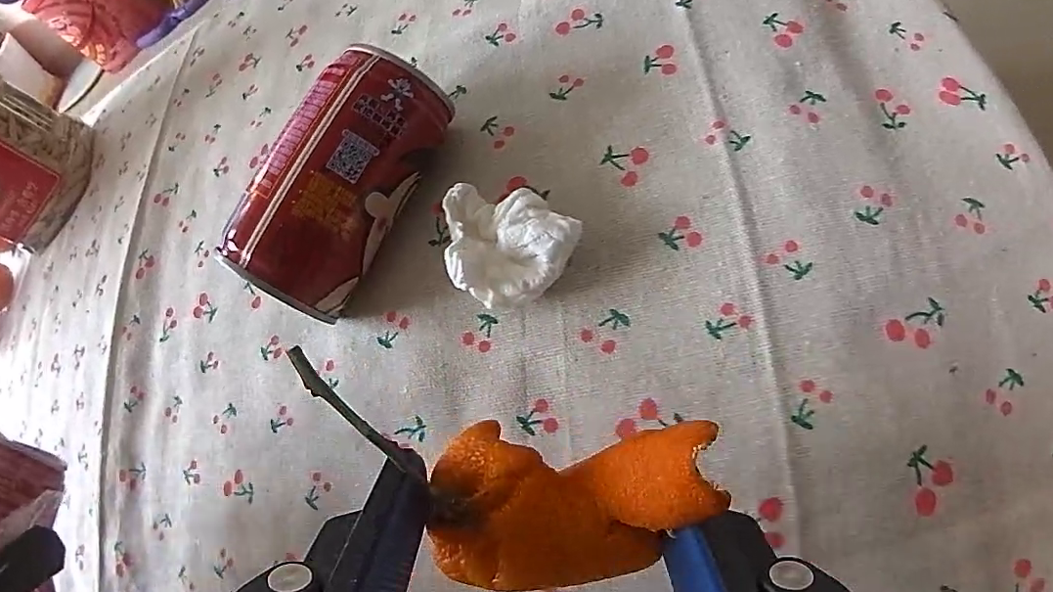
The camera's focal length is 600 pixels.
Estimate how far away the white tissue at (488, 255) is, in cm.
18.0
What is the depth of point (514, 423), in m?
0.173
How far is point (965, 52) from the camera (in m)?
0.162
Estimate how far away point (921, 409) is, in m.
0.134
